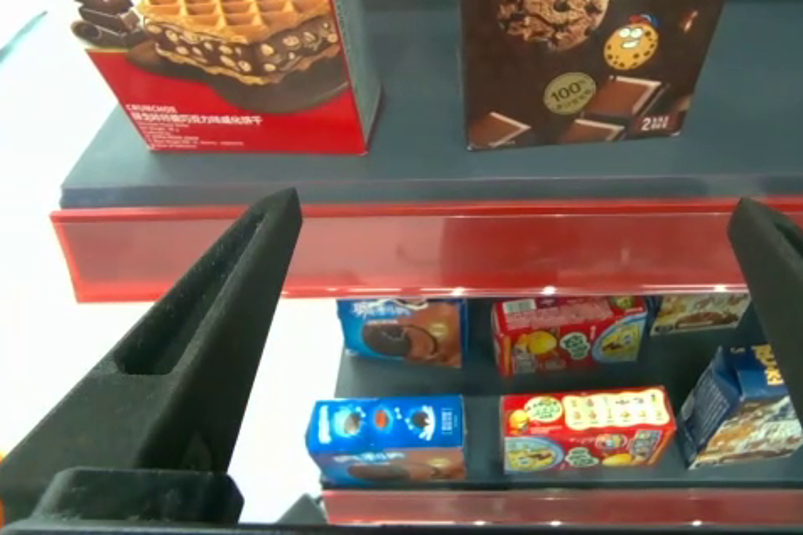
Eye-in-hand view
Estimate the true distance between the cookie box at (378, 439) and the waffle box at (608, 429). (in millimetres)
183 mm
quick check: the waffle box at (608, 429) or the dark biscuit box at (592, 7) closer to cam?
the dark biscuit box
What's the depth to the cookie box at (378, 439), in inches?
17.3 in
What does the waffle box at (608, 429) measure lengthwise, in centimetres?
13.6 cm
